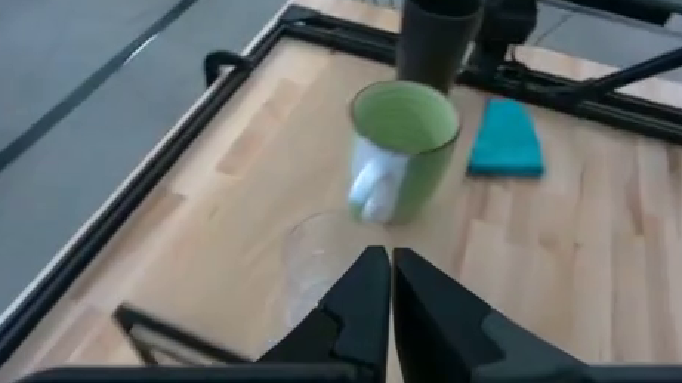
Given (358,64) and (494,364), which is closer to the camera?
(494,364)

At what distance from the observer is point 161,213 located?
0.629m

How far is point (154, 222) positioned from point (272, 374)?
630 millimetres

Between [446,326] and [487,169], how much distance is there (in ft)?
2.168

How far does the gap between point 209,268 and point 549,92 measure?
0.604 meters

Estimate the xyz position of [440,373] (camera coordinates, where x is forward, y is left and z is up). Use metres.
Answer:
(0.069, -0.014, -0.026)

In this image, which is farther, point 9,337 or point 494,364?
point 9,337

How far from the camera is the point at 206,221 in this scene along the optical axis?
0.630 meters

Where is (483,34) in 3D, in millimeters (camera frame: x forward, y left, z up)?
(693, -208, 229)

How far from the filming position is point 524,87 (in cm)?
78.9

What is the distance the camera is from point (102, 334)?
20.29 inches

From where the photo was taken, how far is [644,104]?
796 mm

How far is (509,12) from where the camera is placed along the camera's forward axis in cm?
65.3

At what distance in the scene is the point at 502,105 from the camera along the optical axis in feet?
2.551

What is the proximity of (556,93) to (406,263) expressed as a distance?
793 millimetres

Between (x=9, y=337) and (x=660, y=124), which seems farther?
(x=660, y=124)

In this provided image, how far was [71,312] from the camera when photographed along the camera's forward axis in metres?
0.527
